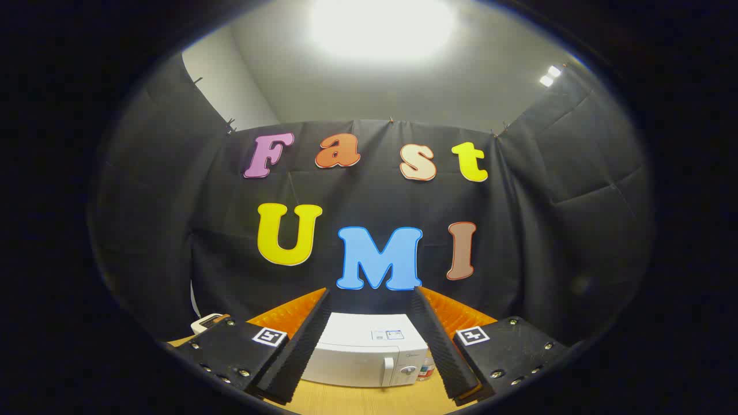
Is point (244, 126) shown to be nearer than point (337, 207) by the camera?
No

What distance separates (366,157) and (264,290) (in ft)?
2.758

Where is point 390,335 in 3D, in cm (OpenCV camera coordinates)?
(4.6, 39.4, 43.4)

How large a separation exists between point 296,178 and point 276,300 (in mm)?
634

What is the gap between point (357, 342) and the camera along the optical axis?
1.279 ft

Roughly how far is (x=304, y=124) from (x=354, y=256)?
889 millimetres

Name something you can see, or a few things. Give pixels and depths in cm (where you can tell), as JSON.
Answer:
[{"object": "small bottle", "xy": [425, 369]}, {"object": "microwave", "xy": [363, 354], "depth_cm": 32.5}, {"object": "wooden table", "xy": [369, 400]}]

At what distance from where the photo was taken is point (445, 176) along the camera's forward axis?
85.3cm

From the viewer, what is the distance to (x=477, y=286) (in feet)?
2.355

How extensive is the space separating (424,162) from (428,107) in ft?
5.230

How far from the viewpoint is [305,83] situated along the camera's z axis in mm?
1521

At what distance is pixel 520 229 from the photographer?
714 millimetres

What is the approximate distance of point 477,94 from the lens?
4.839 ft

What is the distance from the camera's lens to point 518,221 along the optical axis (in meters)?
0.730

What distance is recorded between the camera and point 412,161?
86.7 cm

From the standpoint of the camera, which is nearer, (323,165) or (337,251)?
(337,251)

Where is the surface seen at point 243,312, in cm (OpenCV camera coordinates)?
(-62.0, 52.9, 60.8)

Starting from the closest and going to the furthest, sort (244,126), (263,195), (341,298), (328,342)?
1. (328,342)
2. (341,298)
3. (263,195)
4. (244,126)
